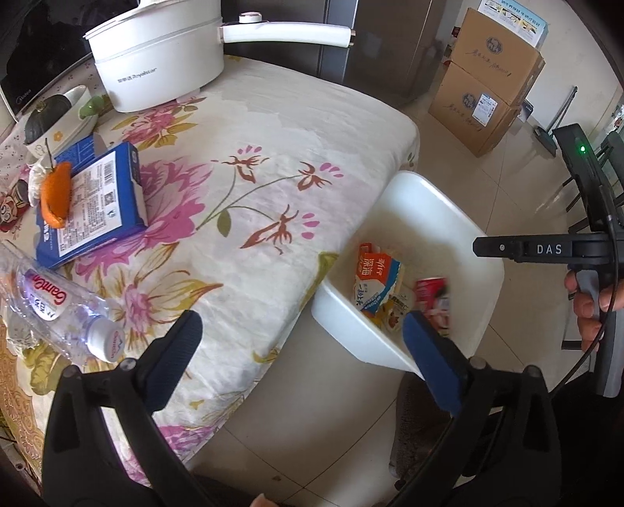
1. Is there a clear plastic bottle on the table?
Yes, a clear plastic bottle is lying on the table.
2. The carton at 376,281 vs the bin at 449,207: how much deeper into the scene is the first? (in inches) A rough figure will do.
5
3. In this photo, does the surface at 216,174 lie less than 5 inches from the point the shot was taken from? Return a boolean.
false
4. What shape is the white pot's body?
The pot's body is round, roughly cylindrical.
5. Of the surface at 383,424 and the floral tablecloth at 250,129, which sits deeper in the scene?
surface at 383,424
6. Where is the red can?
In the white bin.
